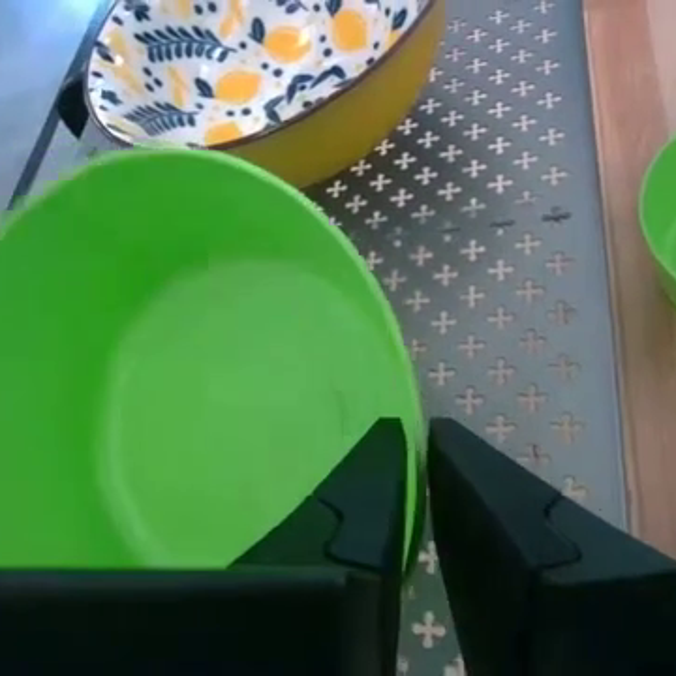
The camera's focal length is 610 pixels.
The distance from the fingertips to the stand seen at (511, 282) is 80 mm.
